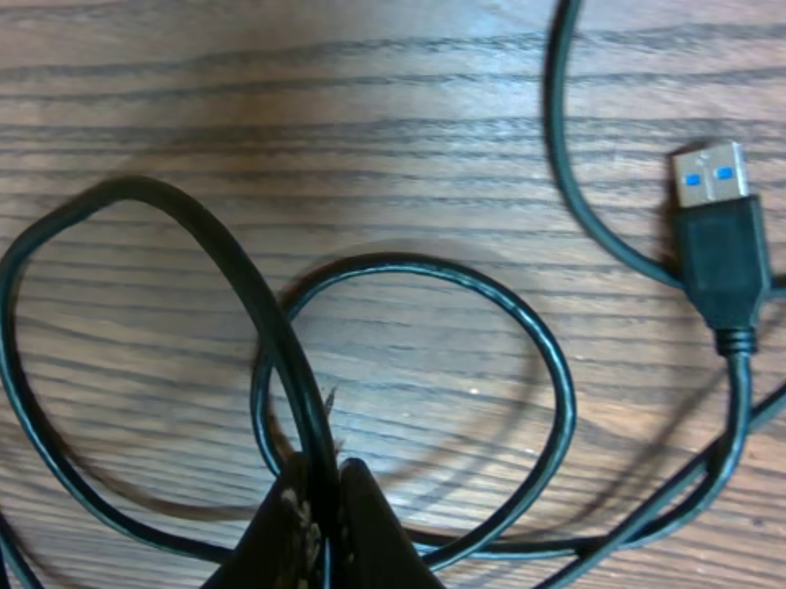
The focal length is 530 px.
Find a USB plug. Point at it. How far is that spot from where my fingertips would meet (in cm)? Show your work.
Where the fingertips would meet: at (330, 484), depth ≈ 9.5 cm
USB plug: at (721, 242), depth ≈ 12.2 cm
Forward = object depth - fingertip depth = 12.2 - 9.5 = 2.7 cm
Right of the fingertips ≈ 9.0 cm
Down from the fingertips ≈ -4.6 cm
Total distance = sqrt(forward^2 + right^2 + down^2) = sqrt(2.7^2 + 9.0^2 + (-4.6)^2) = 10.5 cm
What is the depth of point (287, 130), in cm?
12.2
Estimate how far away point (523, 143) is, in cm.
12.2
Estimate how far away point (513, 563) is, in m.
0.166
